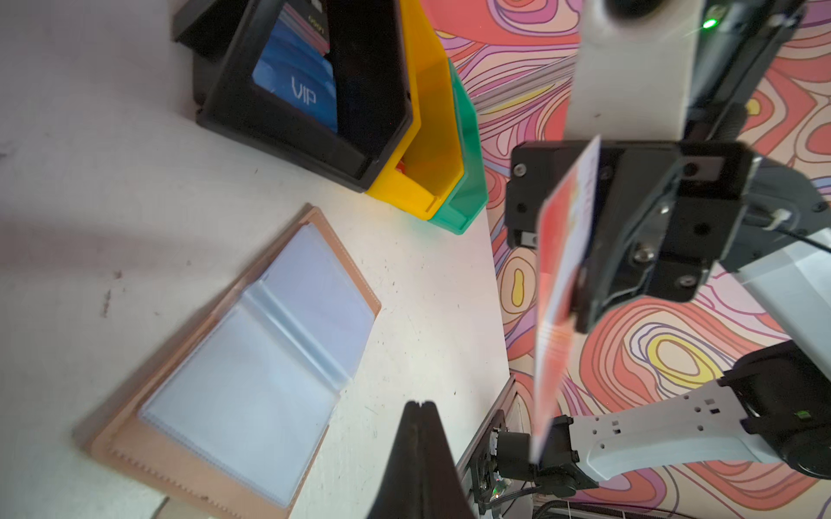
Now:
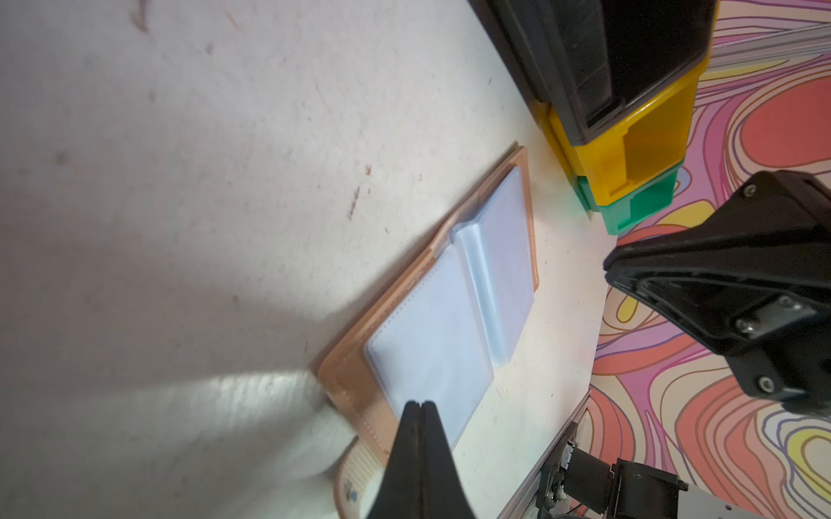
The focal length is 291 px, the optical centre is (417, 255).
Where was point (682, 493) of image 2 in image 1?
[570, 426]
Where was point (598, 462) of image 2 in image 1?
[517, 435]
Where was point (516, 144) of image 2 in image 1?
[308, 205]
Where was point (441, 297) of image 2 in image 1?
[235, 348]
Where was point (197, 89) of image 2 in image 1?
out of view
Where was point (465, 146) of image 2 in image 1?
[241, 224]
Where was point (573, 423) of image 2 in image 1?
[499, 411]
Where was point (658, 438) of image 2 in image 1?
[573, 392]
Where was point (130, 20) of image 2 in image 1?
out of view
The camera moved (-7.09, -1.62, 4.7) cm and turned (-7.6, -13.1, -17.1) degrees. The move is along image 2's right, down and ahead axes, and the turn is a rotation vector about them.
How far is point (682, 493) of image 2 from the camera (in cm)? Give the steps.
In image 1: (570, 426)
Lens distortion: small, but non-square pixels can throw off triangulation
Estimated depth ≈ 34.2 cm
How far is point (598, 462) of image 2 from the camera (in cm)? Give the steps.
In image 1: (517, 435)
Lens distortion: small, but non-square pixels can throw off triangulation
Estimated depth ≈ 41.0 cm
